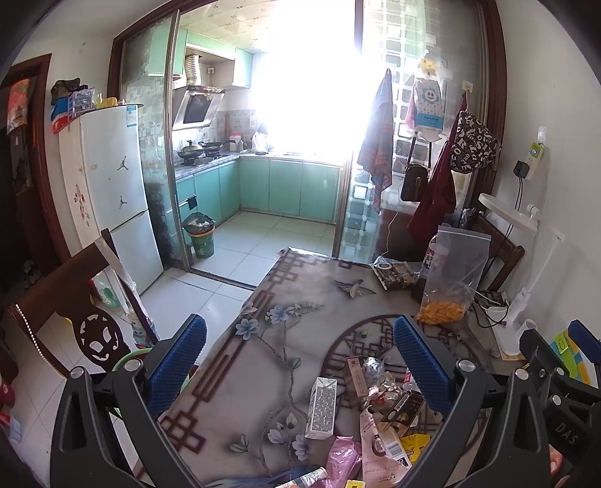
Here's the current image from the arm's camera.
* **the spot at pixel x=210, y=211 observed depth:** 93 inches
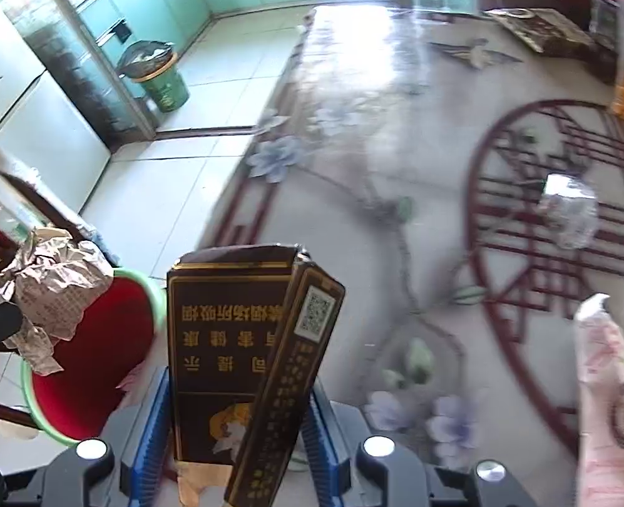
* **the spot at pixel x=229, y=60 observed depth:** 79 inches
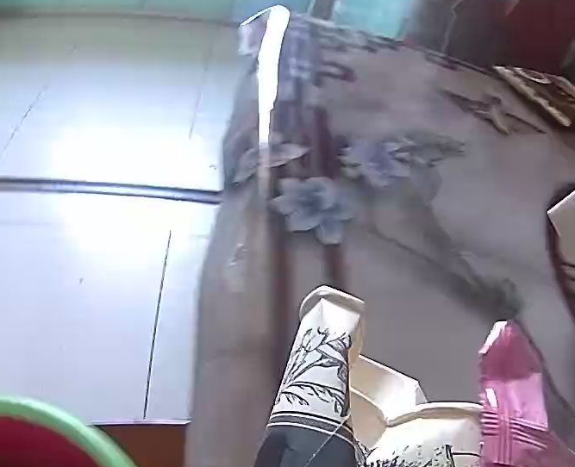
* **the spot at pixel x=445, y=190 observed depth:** 16 inches
